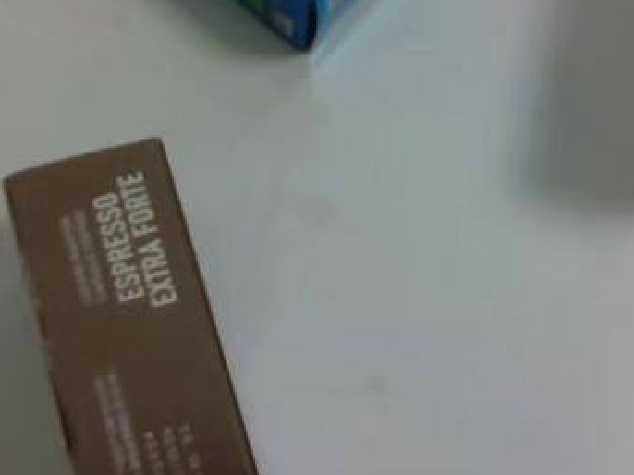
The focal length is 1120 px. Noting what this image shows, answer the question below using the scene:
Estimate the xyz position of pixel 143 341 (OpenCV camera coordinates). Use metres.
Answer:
(-0.033, 0.019, 0.214)

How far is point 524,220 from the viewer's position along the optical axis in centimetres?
28.8

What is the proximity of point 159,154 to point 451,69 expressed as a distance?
0.102 meters

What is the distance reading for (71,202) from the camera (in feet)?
0.722

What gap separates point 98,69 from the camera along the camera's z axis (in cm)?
28.9

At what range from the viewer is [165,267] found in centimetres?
21.8

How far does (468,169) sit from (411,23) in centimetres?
4.3

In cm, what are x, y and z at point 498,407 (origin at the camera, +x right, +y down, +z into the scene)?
(4.5, 4.2, 27.8)

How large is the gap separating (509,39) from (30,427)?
0.156 m

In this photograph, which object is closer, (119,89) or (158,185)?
(158,185)

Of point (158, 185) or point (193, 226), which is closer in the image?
point (158, 185)

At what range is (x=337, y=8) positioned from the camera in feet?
0.925

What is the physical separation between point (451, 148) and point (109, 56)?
0.301 ft

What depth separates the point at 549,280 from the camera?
0.936 ft

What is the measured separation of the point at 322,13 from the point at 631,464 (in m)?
0.134

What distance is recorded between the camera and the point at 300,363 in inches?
10.94

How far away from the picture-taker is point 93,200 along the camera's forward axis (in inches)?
8.68

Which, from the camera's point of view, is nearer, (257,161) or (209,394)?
(209,394)

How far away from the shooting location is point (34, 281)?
21.7 cm

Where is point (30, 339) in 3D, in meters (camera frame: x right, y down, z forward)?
(-0.069, 0.024, 0.275)

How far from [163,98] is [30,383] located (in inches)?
3.05
